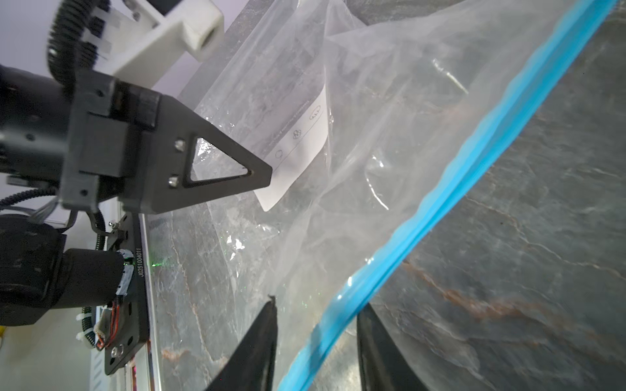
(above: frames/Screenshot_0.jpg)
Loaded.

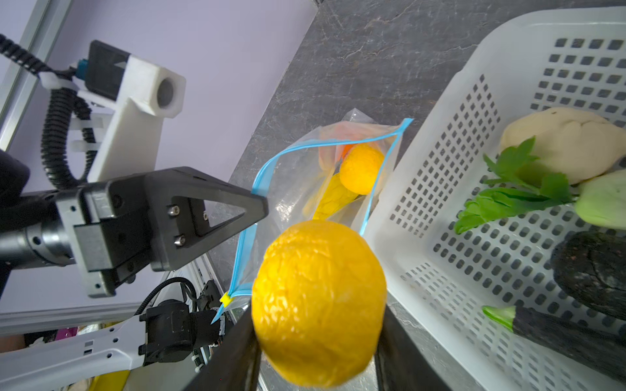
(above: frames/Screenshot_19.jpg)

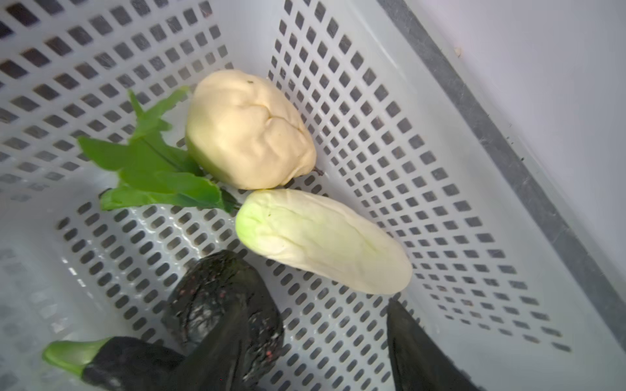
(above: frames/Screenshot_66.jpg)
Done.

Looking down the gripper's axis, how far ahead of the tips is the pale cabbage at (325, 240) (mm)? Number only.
55
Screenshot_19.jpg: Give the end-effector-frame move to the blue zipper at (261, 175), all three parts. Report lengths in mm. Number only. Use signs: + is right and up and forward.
-41, +18, +96
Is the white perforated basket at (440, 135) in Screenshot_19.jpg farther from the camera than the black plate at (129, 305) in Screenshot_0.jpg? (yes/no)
no
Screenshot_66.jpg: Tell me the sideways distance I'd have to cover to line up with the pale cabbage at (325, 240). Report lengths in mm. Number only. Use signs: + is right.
+8
